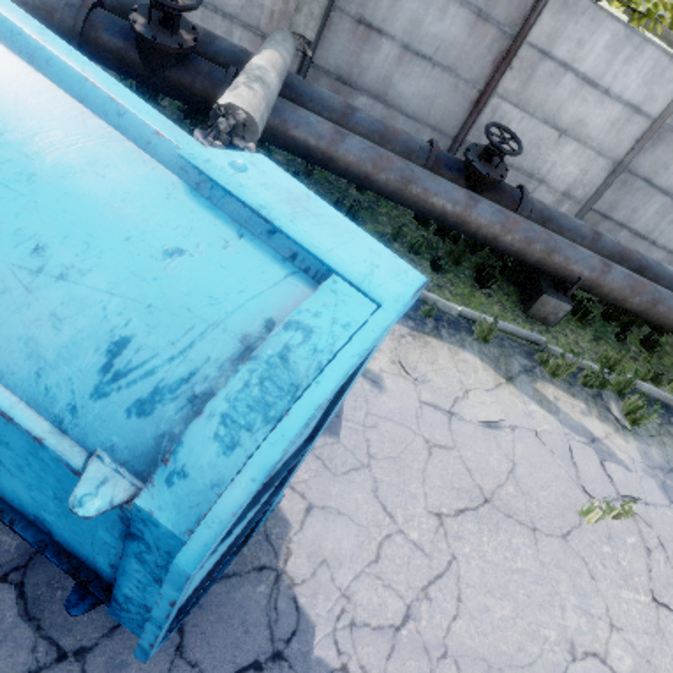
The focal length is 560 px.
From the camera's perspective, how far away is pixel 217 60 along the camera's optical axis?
7.63 meters

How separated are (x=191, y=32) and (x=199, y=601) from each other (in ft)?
20.0

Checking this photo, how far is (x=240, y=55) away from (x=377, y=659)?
23.7 feet

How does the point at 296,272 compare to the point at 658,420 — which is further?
the point at 658,420

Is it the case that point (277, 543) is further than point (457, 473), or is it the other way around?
point (457, 473)

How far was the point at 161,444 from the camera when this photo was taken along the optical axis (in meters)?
2.43

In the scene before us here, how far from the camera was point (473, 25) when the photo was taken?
874 centimetres

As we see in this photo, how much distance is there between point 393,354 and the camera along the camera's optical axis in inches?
268

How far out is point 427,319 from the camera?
7.57m

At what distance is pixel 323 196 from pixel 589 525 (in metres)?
5.82

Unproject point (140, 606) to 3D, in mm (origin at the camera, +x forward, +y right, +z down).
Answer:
(3091, -1007, 1423)

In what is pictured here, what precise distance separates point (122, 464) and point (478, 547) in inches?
158

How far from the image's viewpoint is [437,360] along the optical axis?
7.08 meters

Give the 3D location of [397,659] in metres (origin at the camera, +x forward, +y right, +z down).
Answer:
(4.40, 0.50, 2.56)

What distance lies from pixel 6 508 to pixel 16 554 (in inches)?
24.0

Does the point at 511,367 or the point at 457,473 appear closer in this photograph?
the point at 457,473

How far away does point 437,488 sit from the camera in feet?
18.7

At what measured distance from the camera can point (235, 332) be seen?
251cm

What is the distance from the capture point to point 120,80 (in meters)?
7.77

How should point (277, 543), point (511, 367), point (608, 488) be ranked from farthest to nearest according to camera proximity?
point (511, 367)
point (608, 488)
point (277, 543)

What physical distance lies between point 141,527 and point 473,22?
29.5 feet

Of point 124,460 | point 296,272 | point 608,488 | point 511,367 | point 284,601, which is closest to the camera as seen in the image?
point 124,460

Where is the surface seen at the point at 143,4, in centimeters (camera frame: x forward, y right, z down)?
(678, -214, -378)
